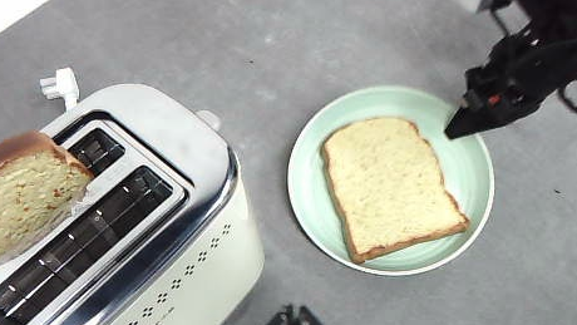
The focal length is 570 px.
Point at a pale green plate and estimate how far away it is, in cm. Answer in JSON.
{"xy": [464, 158], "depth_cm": 59.7}
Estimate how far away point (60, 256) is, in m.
0.394
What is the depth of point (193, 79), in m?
0.679
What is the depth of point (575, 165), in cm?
58.5
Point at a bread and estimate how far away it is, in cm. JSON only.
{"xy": [394, 203], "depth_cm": 56.7}
